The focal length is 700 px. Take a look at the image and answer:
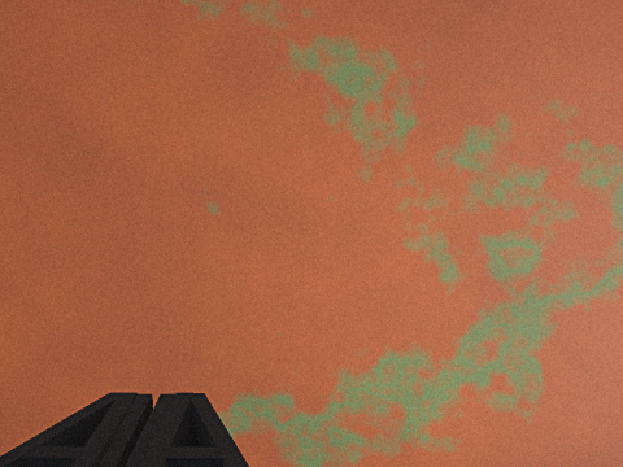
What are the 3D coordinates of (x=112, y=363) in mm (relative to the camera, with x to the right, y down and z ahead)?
(-50, 33, 173)

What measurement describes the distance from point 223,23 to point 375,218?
55mm

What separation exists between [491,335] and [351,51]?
0.075 m

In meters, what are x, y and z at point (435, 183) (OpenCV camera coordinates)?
(0.028, -0.011, 0.158)

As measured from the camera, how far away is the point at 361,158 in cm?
15.7

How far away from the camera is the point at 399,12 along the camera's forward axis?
148mm

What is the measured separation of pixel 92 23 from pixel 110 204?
0.132ft

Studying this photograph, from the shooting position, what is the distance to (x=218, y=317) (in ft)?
0.553

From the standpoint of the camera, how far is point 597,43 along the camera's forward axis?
0.486ft

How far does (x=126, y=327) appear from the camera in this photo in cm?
17.0

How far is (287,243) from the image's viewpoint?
0.534 ft

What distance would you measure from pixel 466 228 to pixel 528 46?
0.042 meters

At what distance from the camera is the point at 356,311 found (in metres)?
0.167

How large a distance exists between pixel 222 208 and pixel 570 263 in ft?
0.268

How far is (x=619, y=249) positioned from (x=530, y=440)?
0.053m

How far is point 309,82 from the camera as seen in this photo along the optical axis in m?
0.153

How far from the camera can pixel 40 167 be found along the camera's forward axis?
0.526 ft

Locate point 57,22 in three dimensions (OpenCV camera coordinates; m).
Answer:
(-0.055, -0.046, 0.151)
